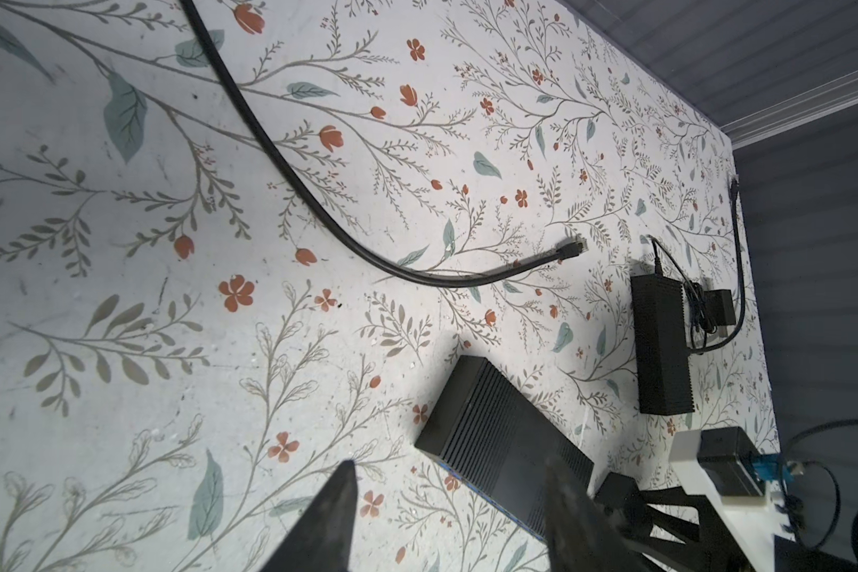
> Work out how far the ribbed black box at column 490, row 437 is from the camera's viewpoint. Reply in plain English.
Measured from the camera, the ribbed black box at column 490, row 437 is 23 cm away.
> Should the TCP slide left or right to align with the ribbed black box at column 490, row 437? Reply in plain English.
To center on the ribbed black box at column 490, row 437, the arm must translate right.
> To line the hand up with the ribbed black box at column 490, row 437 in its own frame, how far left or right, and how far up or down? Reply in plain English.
Aligning the claw with the ribbed black box at column 490, row 437 in the gripper's frame takes 3 cm right and 11 cm down.
